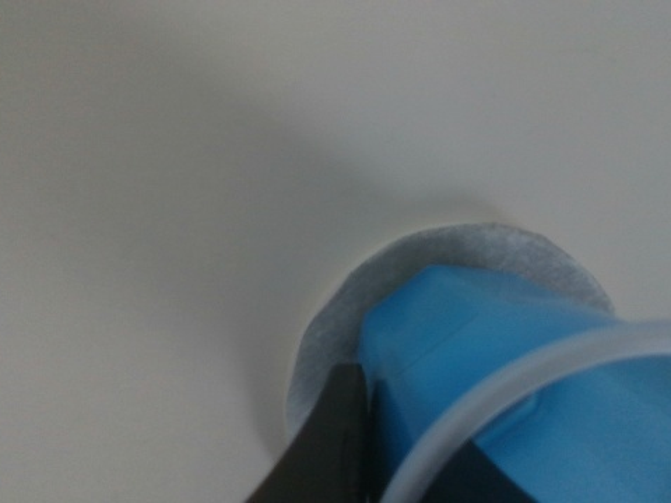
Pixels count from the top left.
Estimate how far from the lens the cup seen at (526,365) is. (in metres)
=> 0.172
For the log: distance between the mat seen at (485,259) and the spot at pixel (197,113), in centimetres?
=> 8.6
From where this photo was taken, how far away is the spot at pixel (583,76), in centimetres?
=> 16.6
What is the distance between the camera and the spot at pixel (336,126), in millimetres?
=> 159
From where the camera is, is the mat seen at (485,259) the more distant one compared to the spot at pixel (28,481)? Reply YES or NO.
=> YES.
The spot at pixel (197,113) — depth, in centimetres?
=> 15.2
